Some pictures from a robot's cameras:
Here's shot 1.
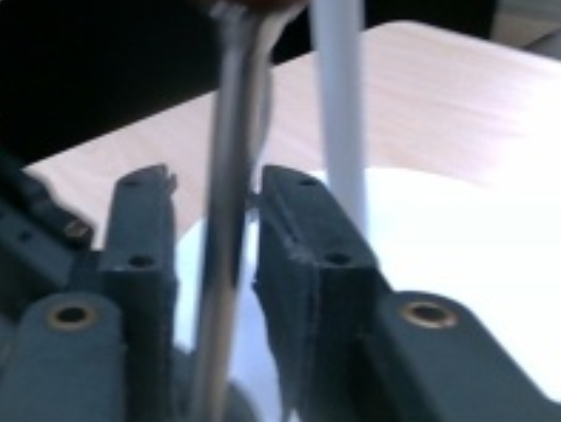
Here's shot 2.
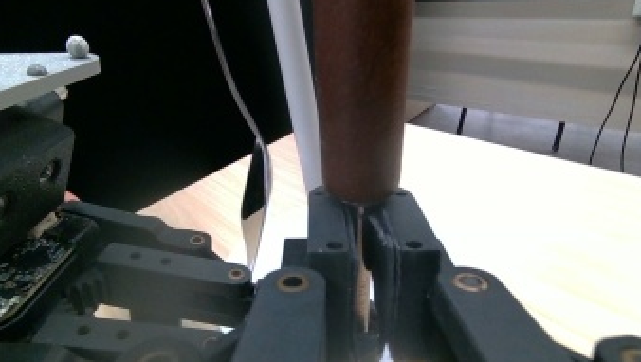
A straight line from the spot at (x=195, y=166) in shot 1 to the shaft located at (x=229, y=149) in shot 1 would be 374mm long.
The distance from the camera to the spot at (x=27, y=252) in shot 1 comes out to 134mm.
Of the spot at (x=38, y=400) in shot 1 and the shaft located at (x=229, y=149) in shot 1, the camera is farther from the shaft located at (x=229, y=149) in shot 1.
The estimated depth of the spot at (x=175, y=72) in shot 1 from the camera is 891mm.
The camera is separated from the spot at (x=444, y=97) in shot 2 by 1569mm.
